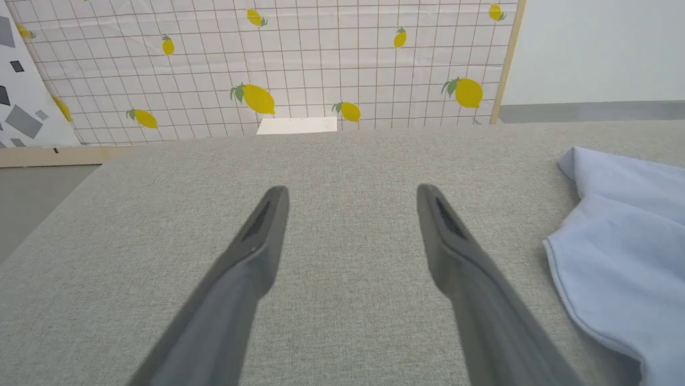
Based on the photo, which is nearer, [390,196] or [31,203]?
[390,196]

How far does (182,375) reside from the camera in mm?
55

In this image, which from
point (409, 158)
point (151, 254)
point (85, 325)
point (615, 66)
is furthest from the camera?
point (615, 66)

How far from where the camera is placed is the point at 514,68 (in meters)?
1.030

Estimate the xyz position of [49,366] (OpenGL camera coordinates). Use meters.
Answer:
(-0.186, -0.111, -0.203)

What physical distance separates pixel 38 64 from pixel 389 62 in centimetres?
93.4

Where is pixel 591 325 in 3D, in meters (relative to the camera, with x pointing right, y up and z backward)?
(0.155, -0.083, -0.205)

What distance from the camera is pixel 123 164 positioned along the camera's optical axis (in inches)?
15.62

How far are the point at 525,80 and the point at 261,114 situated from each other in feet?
2.847

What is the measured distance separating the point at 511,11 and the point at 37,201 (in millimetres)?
1392

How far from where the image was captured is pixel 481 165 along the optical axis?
0.345m

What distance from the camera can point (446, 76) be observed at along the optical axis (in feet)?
2.853

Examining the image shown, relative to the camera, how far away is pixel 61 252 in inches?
11.11

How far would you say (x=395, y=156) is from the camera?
0.368 m

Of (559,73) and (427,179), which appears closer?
(427,179)

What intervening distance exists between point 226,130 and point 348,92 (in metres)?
0.379

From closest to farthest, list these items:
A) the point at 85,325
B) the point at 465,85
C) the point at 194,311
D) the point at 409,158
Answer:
1. the point at 194,311
2. the point at 85,325
3. the point at 409,158
4. the point at 465,85

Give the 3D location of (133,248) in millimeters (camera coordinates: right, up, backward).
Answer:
(-177, -46, -275)

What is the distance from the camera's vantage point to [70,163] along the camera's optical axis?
1.014m

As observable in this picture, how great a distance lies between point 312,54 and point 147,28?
410 mm

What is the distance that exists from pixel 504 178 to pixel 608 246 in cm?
11.0

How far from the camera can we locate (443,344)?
7.96 inches
